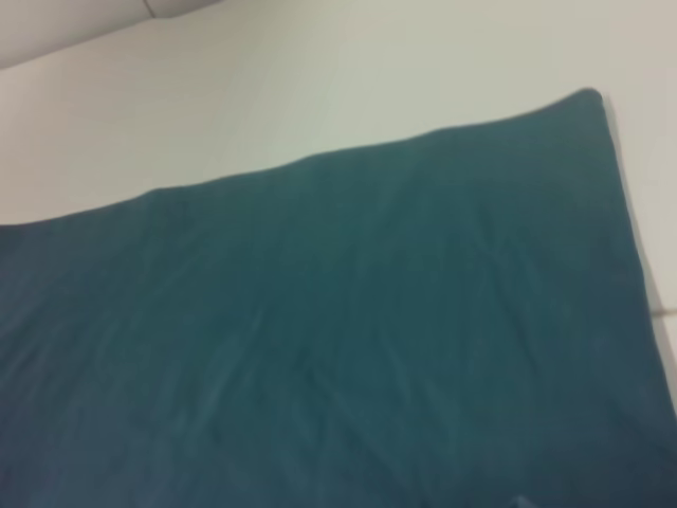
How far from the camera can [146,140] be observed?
0.625m

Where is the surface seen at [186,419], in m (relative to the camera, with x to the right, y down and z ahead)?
(-0.090, 0.092, 0.364)

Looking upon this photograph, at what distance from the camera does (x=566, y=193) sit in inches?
14.93

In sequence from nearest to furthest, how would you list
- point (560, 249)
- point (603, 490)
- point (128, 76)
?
point (603, 490), point (560, 249), point (128, 76)

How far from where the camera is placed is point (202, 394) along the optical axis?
37.3 cm

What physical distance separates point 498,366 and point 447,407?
0.032m

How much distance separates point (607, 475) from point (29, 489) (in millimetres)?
309

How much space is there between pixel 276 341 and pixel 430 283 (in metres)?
0.097

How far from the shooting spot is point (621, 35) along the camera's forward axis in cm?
46.6

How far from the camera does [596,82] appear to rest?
44.0 centimetres

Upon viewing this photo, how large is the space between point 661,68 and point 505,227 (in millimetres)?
163

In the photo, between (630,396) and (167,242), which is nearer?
(630,396)

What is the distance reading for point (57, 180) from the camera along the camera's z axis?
24.92 inches

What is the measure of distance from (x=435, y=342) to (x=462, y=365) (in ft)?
0.073

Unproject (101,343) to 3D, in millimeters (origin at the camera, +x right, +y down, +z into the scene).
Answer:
(-165, 59, 437)

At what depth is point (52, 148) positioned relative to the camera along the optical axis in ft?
2.263

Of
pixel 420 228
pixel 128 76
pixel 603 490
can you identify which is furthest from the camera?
pixel 128 76

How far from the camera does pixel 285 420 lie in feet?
1.113

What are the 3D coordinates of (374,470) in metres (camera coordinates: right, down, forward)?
(0.014, 0.100, 0.301)

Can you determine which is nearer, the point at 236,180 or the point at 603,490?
the point at 603,490

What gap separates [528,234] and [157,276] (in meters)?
0.262

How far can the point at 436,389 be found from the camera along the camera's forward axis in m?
0.319

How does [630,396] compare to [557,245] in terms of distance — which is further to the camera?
[557,245]
